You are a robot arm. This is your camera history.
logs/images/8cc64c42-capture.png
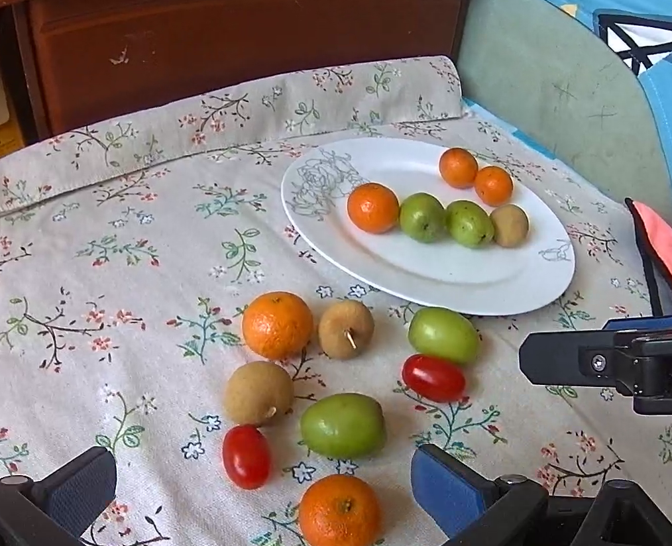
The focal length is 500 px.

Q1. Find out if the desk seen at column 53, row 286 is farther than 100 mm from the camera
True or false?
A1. True.

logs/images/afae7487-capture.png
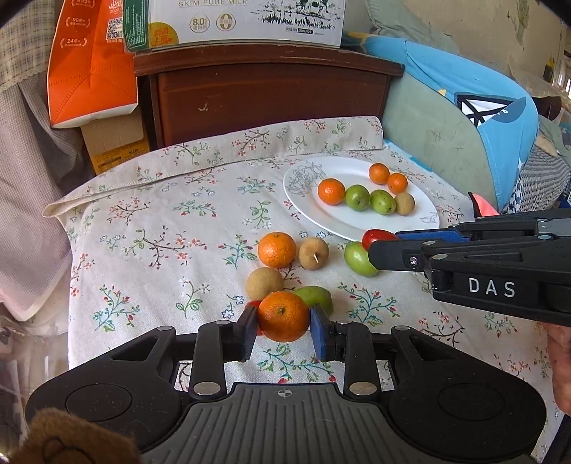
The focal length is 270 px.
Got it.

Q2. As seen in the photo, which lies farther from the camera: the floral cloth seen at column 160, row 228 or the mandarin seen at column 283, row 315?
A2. floral cloth

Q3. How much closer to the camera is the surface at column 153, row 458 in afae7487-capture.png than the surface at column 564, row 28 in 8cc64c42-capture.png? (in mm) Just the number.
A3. 385

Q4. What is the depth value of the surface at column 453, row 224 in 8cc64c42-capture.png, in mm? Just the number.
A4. 309

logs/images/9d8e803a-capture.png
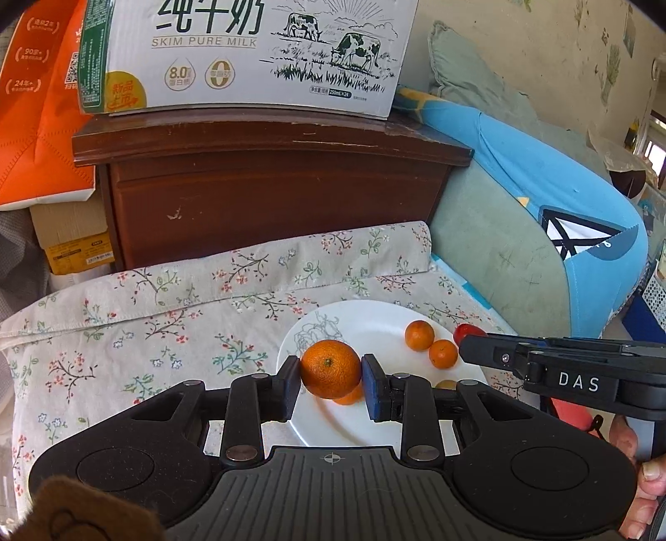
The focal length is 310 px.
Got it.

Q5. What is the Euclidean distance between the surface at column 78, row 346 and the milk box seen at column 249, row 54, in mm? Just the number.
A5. 329

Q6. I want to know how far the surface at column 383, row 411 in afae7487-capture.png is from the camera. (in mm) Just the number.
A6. 53

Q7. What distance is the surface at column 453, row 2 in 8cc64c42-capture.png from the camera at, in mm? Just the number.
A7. 482

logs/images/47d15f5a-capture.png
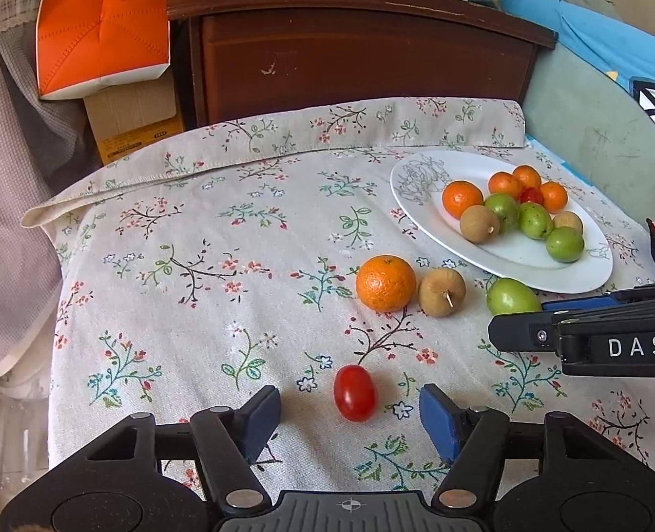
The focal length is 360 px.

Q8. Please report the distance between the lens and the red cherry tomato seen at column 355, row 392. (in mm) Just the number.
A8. 151

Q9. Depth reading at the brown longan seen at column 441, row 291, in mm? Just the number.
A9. 190

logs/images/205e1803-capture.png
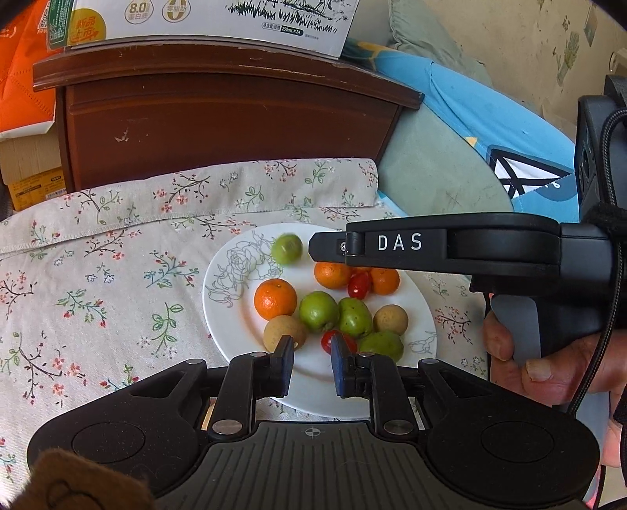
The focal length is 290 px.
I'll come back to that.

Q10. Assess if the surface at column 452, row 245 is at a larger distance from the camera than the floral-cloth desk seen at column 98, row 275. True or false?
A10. False.

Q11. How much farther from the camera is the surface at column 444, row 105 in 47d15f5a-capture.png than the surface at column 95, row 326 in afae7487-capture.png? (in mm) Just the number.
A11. 210

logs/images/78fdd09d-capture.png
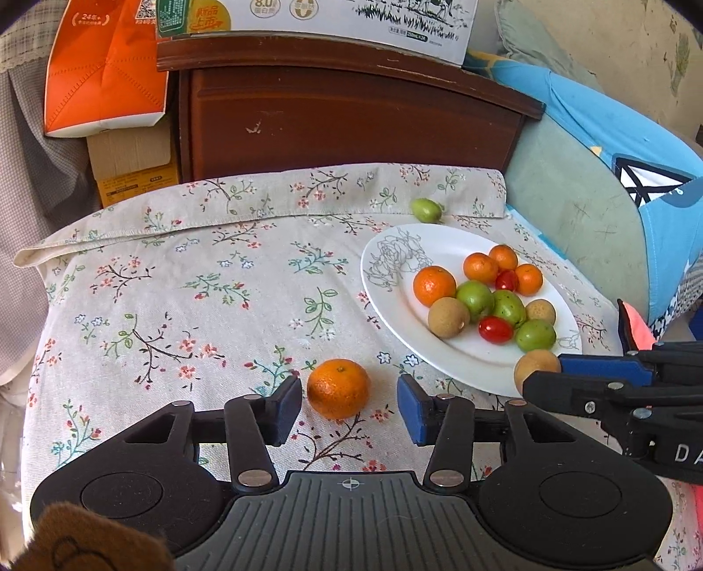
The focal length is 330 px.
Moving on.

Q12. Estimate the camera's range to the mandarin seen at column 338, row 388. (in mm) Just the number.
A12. 159

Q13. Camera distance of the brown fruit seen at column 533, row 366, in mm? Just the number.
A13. 141

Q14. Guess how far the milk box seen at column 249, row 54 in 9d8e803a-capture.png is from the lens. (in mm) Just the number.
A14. 240

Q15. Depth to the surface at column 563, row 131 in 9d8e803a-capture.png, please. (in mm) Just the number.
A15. 884

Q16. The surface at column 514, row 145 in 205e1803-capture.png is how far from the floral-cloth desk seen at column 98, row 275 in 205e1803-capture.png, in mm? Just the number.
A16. 465

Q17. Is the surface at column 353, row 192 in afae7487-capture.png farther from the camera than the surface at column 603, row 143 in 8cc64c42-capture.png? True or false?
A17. False.

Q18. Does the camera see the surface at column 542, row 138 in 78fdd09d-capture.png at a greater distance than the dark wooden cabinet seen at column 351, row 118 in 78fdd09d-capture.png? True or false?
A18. True.

